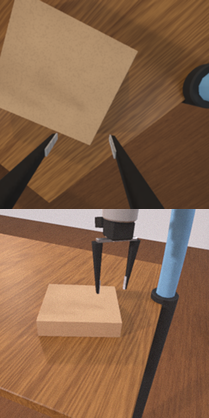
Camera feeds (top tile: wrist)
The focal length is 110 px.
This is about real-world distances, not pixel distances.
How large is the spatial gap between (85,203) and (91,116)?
75.47 inches

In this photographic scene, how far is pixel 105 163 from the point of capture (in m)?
1.377

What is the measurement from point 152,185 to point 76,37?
192.4 cm

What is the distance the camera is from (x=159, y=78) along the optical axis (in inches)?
9.34

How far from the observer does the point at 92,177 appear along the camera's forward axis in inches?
55.27

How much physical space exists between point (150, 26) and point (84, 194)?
1906 mm

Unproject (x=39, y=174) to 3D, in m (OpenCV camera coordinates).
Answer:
(-0.170, 0.182, 0.259)

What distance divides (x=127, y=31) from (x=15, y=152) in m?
0.370

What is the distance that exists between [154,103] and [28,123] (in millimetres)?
289

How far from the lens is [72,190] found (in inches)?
56.01

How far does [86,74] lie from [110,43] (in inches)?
2.35

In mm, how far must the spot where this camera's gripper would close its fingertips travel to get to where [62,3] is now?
240

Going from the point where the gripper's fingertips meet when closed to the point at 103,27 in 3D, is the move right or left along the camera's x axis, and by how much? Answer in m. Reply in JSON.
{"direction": "right", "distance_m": 0.025}

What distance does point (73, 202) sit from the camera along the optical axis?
146.7cm

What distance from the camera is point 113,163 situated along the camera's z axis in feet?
4.555

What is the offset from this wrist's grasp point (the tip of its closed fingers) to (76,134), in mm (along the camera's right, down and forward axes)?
(-25, 16, 62)

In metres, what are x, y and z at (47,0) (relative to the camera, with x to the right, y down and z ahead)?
(-0.106, -0.190, 0.185)

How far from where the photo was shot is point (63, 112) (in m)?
0.185

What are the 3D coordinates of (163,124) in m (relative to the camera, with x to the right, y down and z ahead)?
(0.679, 0.233, 1.333)

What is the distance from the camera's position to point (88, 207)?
1507 mm

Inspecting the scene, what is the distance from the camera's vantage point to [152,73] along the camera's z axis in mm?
234
